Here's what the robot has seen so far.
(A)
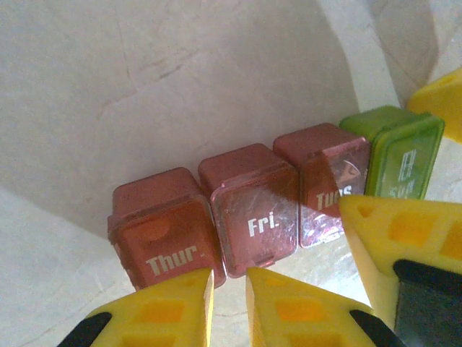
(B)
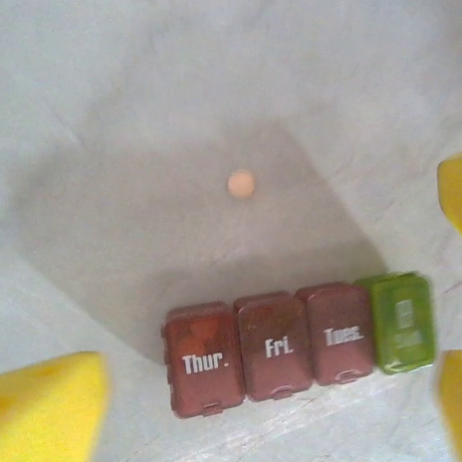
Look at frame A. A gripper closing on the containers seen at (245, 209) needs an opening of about 2.8 cm.
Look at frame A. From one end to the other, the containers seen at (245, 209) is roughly 4.2 cm.
